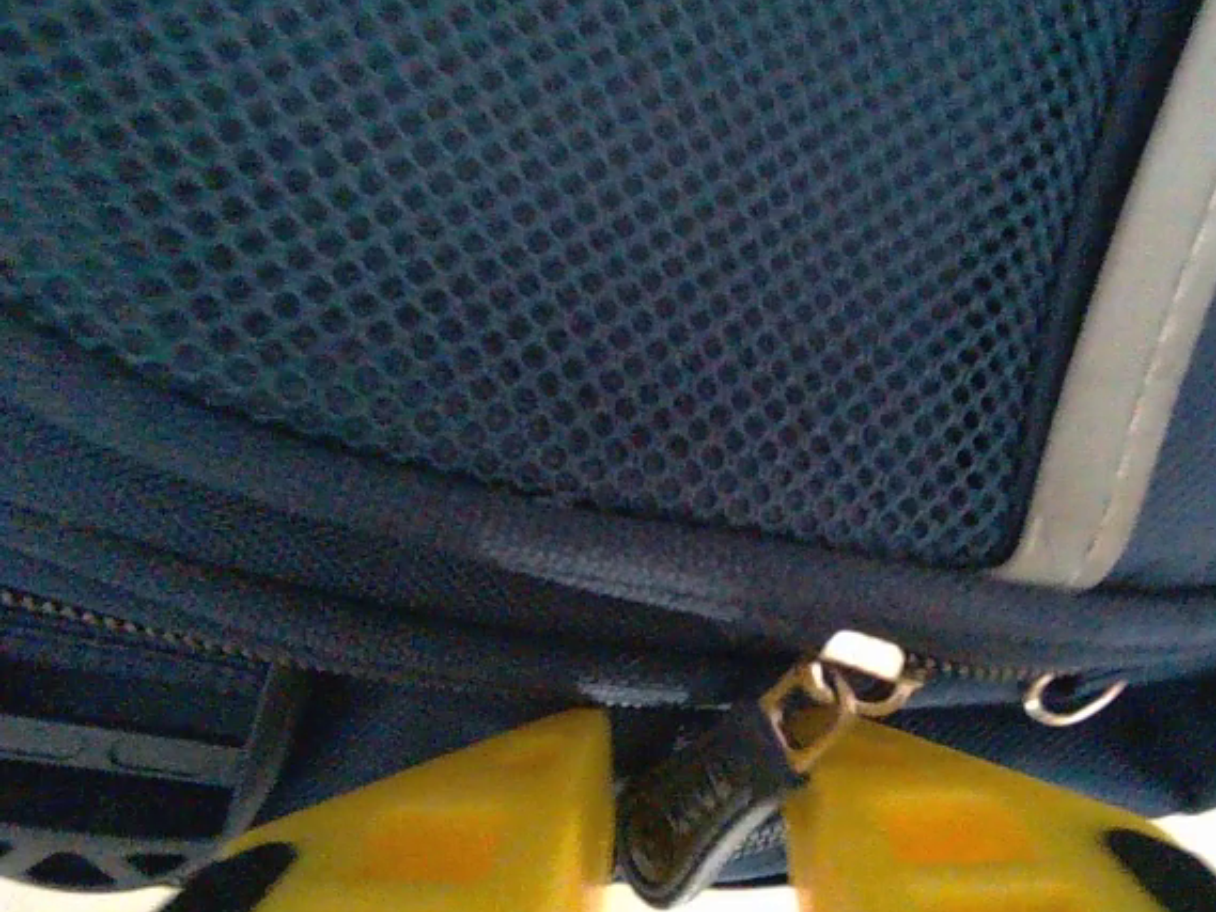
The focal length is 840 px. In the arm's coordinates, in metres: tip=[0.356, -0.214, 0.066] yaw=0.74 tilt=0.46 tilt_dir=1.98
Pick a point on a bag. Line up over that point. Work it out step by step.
Bag: at (528, 323)
Going straight down, the gripper lands at: (699, 751)
Error right in the picture ~ -0.018 m
Error up in the picture ~ 0.046 m
Picture right, in the arm's axes = (cos(yaw), sin(yaw)) = (cos(0.74), sin(0.74)) = (0.738, 0.674)
Picture up, in the arm's axes = (-sin(yaw), cos(yaw)) = (-0.674, 0.738)
Move = error right * picture right + error up * picture up = -0.018 * (0.738, 0.674) + 0.046 * (-0.674, 0.738) = (-0.044, 0.022) m
New position = tip + move = (0.356, -0.214) + (-0.044, 0.022) = (0.312, -0.192) m
Distance to move = sqrt((-0.044)**2 + 0.022**2) = 0.049 m
Lined up before the move (within 0.02 m)? 0.049 >= 0.02, so no
